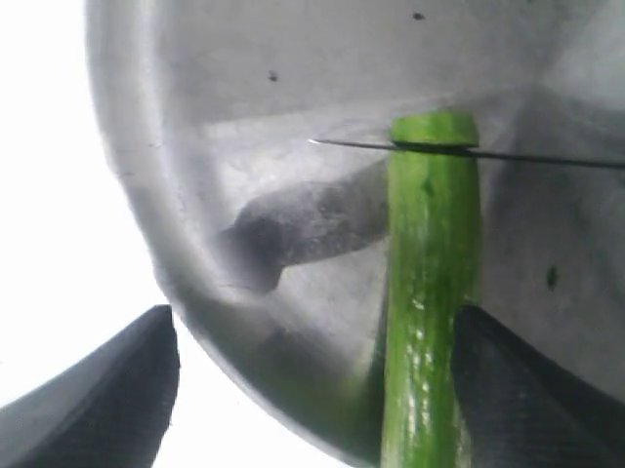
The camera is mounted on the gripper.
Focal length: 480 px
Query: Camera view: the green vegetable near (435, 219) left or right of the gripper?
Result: right
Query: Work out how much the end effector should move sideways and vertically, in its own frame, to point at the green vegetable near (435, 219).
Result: right by 29 millimeters and up by 28 millimeters
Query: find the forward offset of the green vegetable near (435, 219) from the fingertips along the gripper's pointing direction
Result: 11 millimeters
